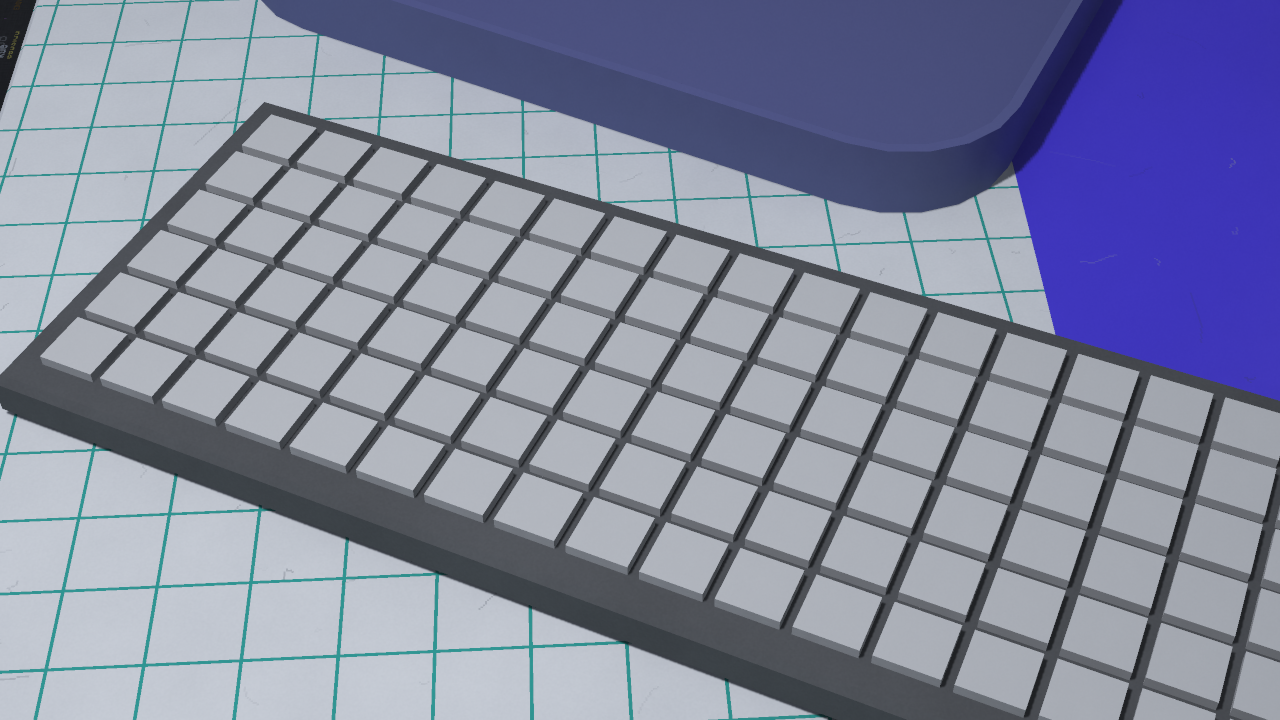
Input: Estimate the true distance between the keyboard at pixel (685, 438) and point (832, 658).
Output: 7.1 cm
Input: Estimate the true distance between point (1146, 363) and point (1156, 347).
Output: 2.6 cm
Input: Estimate the true distance between point (665, 169) and point (1022, 84).
Output: 11.1 cm
Input: Estimate the true distance between point (547, 46) and point (679, 149).
Output: 5.2 cm
Input: Check whether the distance from the camera to the keyboard at pixel (685, 438) exceeds 62 cm. Answer yes or no.
Output: No
Input: Is point (832, 658) located more distant from the camera compared to point (1022, 84)? Answer yes or no.
Output: No
